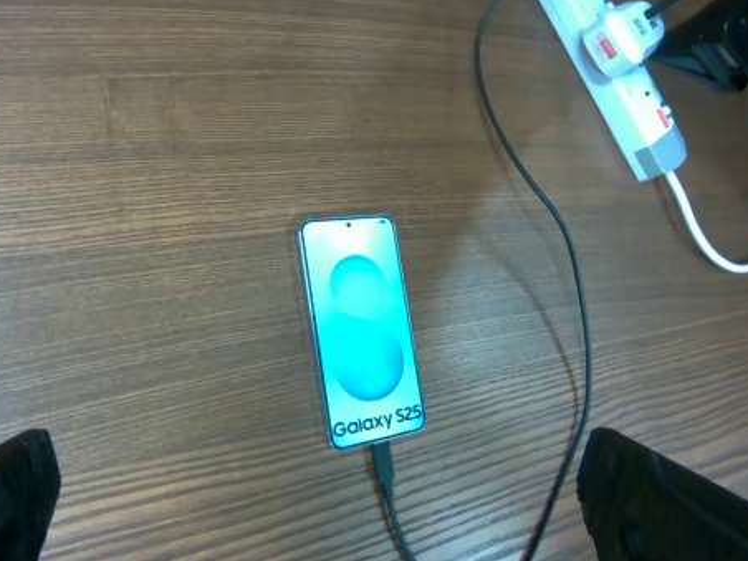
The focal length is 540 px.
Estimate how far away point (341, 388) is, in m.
0.336
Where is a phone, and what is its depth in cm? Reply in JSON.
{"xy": [351, 263], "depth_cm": 35.1}
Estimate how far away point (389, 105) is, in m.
0.395
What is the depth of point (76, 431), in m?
0.281
